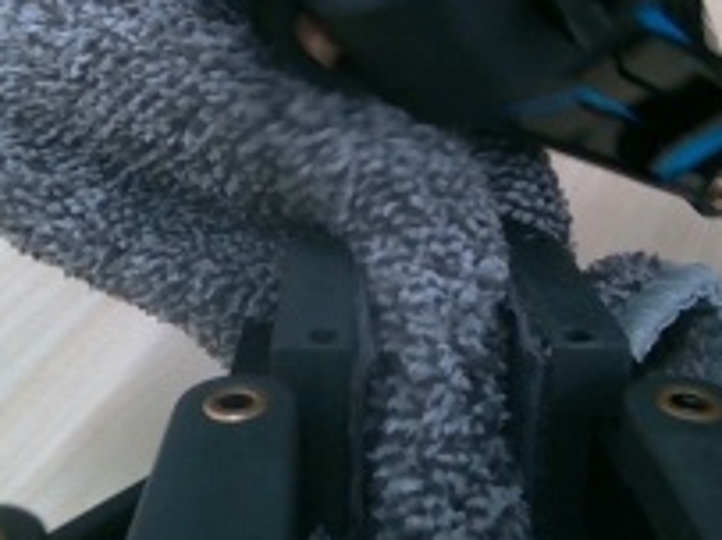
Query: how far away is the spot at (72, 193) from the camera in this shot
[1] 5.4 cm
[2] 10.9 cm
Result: 2
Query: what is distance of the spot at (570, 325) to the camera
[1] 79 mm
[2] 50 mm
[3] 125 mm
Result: 1
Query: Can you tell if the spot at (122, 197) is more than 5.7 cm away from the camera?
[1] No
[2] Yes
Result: 2
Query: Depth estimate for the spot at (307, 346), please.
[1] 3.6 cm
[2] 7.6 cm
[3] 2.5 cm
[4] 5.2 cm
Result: 2
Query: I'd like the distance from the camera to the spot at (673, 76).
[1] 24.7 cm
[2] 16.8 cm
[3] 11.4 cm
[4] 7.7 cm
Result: 3
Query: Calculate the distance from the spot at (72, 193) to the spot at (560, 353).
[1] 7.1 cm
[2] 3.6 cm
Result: 1
